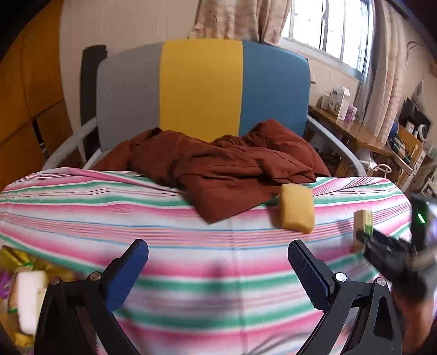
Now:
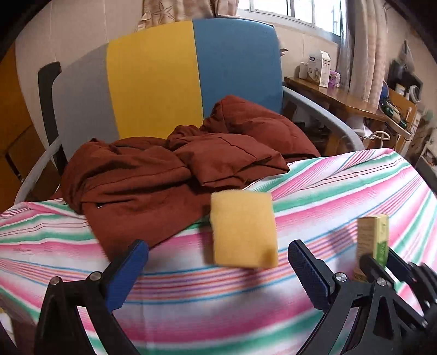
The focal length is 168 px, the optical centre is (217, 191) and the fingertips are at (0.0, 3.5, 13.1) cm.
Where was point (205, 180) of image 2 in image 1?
[274, 176]
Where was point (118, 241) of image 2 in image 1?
[222, 204]
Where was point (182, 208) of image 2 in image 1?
[258, 191]
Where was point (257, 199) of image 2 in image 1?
[306, 191]
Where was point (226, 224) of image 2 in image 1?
[291, 202]
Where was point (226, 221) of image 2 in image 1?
[291, 200]
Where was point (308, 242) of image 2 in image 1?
[325, 224]
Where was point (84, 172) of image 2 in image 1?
[192, 152]
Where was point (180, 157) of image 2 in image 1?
[254, 160]
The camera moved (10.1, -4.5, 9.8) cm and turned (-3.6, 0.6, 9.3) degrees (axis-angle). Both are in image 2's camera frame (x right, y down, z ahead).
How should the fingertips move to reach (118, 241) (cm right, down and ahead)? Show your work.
Match in image 1: (222, 204)
Lens distortion: too large to triangulate
Depth ~ 13.6 cm
Right of the camera ~ -9.5 cm
Down from the camera ~ 4.9 cm
Offset = (right, down, depth) - fingertips = (-9.5, 4.9, 13.6) - (0.0, 3.5, 13.1) = (-9.5, 1.4, 0.5) cm
Between the fingers? no
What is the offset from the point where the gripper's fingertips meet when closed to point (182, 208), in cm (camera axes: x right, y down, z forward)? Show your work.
Match in image 1: (258, 191)
Lens distortion: small
Corrected for the turn = (258, 191) rotated by (3.6, -0.6, -9.3) degrees = (255, 174)
Parallax in x = 255 - 182 = 73 px
Pixels from centre = 255 - 217 = 38 px
Depth = (focal length * move right - pixels from centre * move ahead) / parallax = (168 * 10.1 - 38 * 9.8) / 73 = (1696.8 - 372.4) / 73 = 1324.4 / 73 = 18.1 cm
Right of the camera = (x - centre x) * depth / focal length = (182 - 217) * 18.1 / 168 = -3.8 cm
Down from the camera = (y - centre y) * depth / focal length = (208 - 191) * 18.1 / 168 = 1.8 cm
Offset = (right, down, depth) - fingertips = (-3.8, 1.8, 18.1) - (0.0, 3.5, 13.1) = (-3.8, -1.7, 5.0) cm
Between the fingers? no
